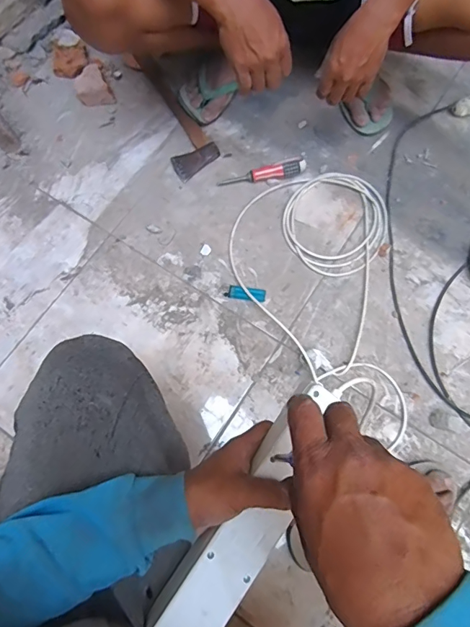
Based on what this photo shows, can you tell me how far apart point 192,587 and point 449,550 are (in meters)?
0.25

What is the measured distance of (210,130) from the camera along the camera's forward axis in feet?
2.99

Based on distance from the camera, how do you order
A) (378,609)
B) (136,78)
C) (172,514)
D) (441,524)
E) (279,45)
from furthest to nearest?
(136,78)
(279,45)
(172,514)
(441,524)
(378,609)

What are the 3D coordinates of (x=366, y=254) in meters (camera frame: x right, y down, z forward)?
(0.252, -0.112, 0.825)

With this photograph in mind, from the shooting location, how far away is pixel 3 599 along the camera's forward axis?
334mm

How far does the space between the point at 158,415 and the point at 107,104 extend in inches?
30.20

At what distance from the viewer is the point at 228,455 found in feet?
1.30

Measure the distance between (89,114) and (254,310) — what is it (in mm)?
563

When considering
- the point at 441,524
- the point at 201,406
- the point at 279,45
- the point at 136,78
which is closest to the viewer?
the point at 441,524

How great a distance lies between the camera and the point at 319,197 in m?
0.86

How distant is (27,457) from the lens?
1.317 feet

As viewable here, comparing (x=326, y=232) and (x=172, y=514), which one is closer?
(x=172, y=514)

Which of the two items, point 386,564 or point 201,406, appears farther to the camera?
point 201,406

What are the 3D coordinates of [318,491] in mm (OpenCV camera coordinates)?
(45, 96, 231)

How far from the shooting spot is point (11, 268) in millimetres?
827

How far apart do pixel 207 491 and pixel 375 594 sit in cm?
19.4

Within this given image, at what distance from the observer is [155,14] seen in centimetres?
65.3

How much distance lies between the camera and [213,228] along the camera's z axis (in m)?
0.85

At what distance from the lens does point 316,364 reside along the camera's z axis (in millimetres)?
741

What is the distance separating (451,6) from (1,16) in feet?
3.00

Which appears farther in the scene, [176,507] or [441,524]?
[176,507]

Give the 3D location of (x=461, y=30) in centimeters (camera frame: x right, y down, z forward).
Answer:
(34.9, -43.6, 66.3)

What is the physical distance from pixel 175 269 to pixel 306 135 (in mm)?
404
